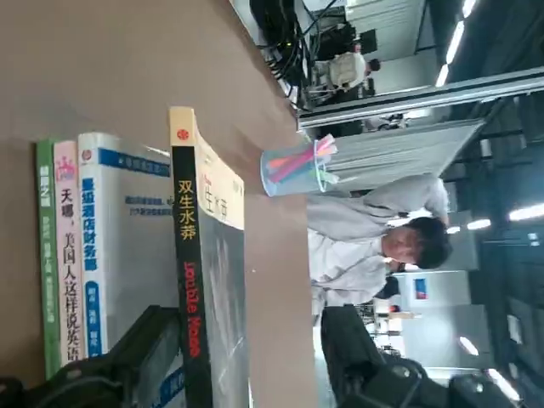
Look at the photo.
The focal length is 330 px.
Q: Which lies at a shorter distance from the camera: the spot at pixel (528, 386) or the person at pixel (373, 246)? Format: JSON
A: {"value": "person at pixel (373, 246)"}
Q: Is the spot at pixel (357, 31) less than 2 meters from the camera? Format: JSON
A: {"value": false}
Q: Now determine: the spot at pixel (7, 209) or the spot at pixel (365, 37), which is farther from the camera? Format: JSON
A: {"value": "spot at pixel (365, 37)"}
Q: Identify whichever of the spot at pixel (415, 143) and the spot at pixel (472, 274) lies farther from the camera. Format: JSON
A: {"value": "spot at pixel (472, 274)"}
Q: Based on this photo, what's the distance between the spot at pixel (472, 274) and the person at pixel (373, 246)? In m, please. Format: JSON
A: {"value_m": 5.29}
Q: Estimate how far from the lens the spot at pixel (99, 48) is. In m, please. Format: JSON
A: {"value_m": 0.24}
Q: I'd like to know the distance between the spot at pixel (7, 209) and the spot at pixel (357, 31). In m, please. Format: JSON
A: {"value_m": 6.49}
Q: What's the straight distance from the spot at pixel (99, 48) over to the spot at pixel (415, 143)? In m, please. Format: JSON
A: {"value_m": 5.01}
